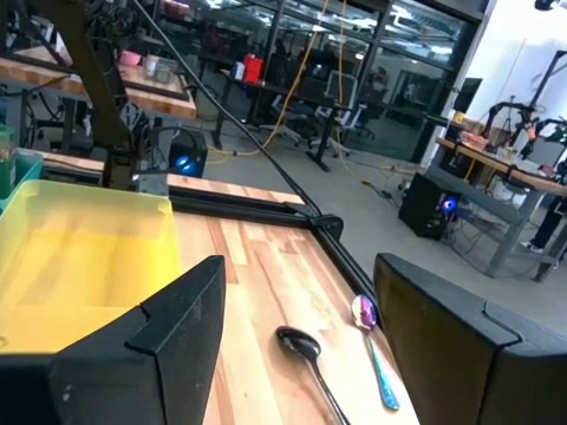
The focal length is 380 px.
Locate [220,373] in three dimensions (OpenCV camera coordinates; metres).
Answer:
(-0.063, 0.161, 0.383)

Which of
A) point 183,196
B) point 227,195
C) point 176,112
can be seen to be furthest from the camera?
point 176,112

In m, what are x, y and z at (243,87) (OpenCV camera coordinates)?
(-0.463, -1.445, 4.452)

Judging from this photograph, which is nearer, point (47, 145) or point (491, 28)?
point (47, 145)

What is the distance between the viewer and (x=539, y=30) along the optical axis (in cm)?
467.3

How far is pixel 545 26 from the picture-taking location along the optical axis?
4654mm

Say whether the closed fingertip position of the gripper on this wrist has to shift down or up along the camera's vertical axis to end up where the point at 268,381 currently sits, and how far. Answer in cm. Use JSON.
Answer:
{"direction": "down", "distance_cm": 15.4}

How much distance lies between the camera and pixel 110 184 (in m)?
0.622

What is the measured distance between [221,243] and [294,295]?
6.10 inches

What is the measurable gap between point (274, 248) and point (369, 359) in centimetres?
25.8

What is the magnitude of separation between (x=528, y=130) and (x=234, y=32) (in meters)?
3.118

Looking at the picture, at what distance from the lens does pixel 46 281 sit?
16.92 inches

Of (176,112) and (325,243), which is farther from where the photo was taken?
(176,112)

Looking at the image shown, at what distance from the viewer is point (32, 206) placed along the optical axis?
1.590 ft

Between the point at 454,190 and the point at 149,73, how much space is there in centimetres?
277.3

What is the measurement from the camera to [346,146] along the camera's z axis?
18.066ft

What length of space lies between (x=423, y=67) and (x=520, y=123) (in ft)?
7.307

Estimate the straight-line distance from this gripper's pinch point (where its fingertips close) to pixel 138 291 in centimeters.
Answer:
40.4

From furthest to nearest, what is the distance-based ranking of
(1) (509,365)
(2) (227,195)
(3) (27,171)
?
1. (2) (227,195)
2. (3) (27,171)
3. (1) (509,365)

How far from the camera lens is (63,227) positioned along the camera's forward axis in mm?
522

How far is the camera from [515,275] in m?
3.429

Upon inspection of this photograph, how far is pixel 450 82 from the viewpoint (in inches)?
205.88

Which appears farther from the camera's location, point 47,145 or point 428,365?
point 47,145

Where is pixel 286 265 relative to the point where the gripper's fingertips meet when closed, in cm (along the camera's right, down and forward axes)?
(-0.3, 6.7, 51.7)

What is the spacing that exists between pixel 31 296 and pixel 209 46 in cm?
443.1

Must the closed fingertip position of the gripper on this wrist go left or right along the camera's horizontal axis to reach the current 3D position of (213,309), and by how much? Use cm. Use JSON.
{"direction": "left", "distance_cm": 2.4}

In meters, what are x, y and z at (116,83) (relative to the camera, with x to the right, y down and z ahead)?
(-0.229, -0.177, 0.517)
